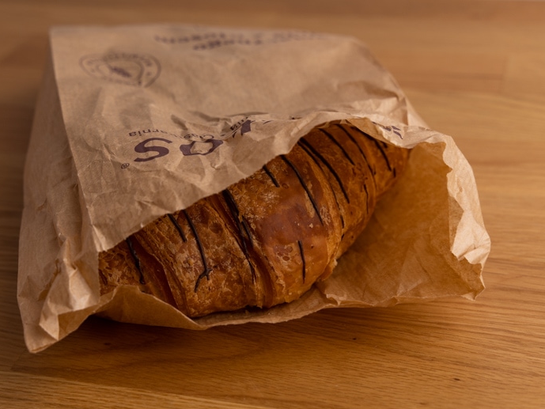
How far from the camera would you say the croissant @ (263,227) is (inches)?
The depth is 18.0 in.

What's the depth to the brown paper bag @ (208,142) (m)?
The depth is 0.469 m.

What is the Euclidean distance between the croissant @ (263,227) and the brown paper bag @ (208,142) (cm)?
Close to 4.4 cm.

